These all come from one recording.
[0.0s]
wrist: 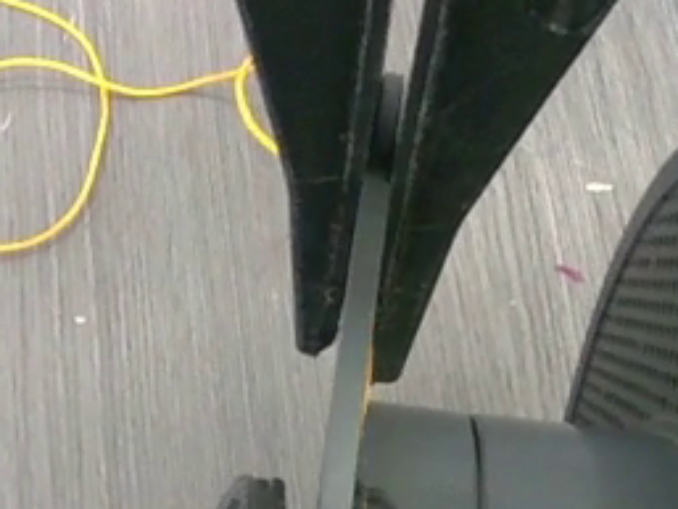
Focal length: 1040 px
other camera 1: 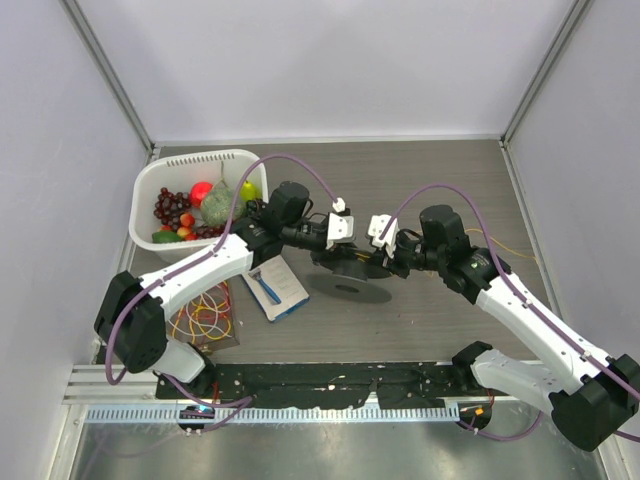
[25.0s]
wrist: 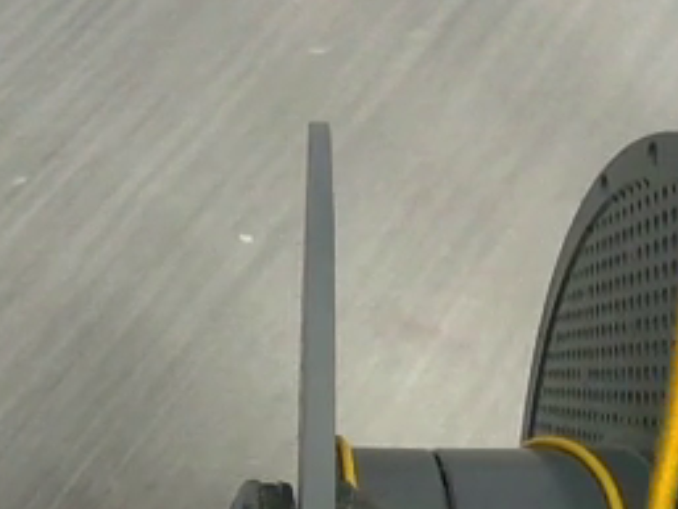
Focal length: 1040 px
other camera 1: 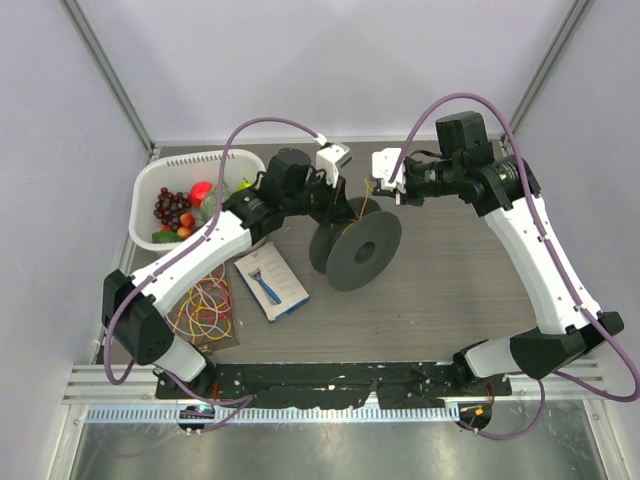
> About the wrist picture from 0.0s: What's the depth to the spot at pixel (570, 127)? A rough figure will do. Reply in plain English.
The camera depth at the spot at pixel (570, 127) is 15 in.
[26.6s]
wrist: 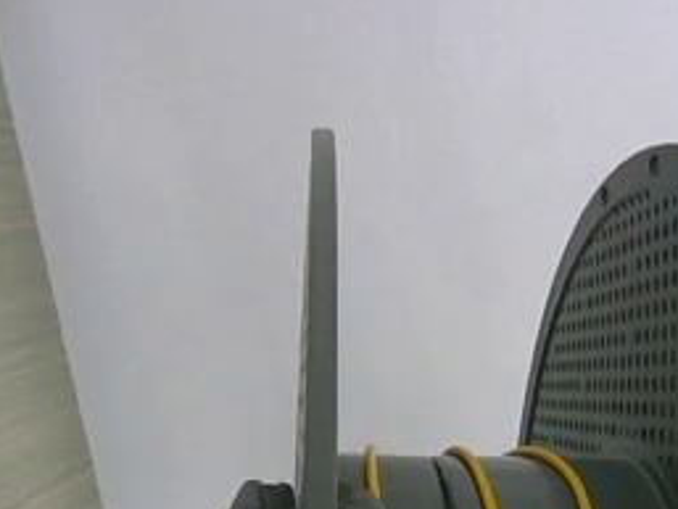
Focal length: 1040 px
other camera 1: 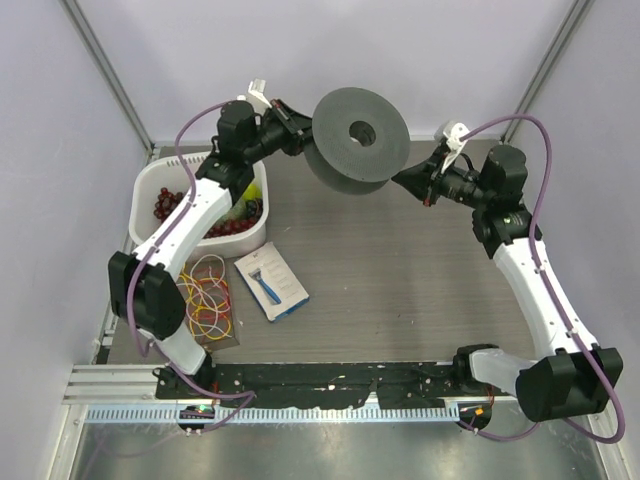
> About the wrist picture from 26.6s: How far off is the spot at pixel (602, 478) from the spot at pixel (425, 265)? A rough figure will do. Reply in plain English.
Measured in 3D, the distance from the spot at pixel (425, 265) to the spot at pixel (602, 478) is 23 in.
